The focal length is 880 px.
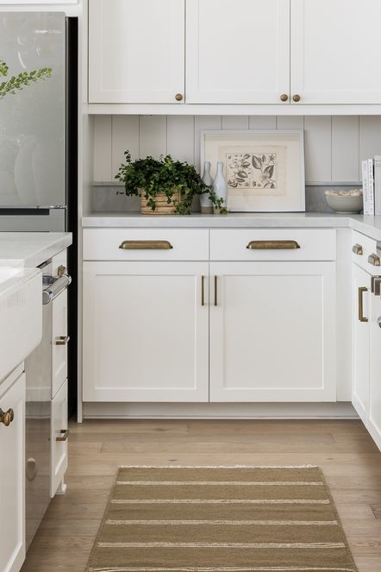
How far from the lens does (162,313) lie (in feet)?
12.7

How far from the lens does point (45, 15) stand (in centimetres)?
375

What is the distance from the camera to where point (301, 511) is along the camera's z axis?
2.87 metres

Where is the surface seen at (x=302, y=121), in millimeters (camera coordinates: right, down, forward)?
(558, -823, 4383)

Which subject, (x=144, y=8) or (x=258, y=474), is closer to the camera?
(x=258, y=474)

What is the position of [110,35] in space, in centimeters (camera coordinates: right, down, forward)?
(-36, -113, 397)

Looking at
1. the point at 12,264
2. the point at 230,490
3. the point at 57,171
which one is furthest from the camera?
the point at 57,171

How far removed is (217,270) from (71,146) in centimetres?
84

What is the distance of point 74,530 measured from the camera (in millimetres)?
2742

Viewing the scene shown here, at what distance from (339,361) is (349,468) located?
69 centimetres

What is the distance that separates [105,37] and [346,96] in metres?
1.12

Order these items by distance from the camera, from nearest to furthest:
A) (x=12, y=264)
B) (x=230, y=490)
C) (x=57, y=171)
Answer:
(x=12, y=264), (x=230, y=490), (x=57, y=171)

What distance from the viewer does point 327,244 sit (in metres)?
3.86

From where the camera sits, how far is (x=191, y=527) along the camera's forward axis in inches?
109

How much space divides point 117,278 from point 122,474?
951 mm

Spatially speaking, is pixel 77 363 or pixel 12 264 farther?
pixel 77 363

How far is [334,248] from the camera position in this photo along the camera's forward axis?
12.6ft

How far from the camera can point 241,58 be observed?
3.97m

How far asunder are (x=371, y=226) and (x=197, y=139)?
1.43 meters

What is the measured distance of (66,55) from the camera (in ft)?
12.4

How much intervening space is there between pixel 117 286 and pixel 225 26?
4.15 ft

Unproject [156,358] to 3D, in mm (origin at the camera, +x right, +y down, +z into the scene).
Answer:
(-149, 318, 3906)

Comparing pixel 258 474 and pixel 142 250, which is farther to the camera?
pixel 142 250
